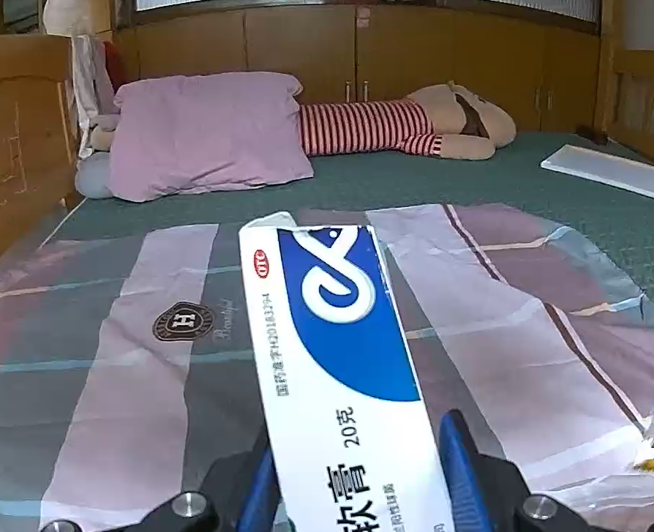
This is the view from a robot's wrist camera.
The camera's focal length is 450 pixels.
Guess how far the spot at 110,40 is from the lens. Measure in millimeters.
1260
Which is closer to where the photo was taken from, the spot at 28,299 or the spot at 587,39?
spot at 28,299
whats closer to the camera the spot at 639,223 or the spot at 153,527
spot at 153,527
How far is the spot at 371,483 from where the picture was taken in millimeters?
95
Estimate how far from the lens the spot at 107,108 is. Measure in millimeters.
1183
